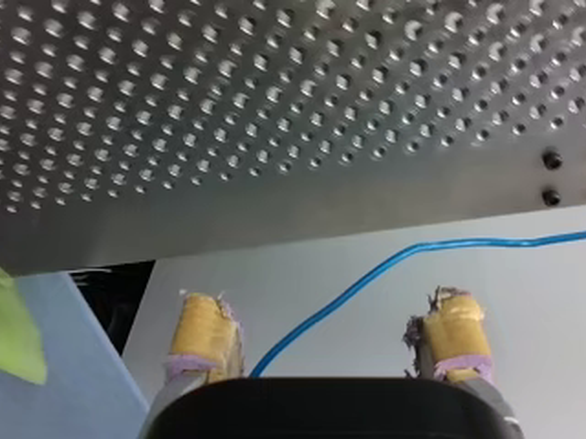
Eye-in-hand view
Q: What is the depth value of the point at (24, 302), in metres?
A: 0.472 metres
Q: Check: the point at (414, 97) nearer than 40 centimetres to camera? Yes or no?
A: Yes
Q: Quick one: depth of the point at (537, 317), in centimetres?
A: 77.7 centimetres
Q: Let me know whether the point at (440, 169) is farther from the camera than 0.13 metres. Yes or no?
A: Yes
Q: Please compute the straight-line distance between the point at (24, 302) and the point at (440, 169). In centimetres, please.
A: 35.7 centimetres
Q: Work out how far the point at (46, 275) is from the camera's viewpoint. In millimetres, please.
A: 449 millimetres
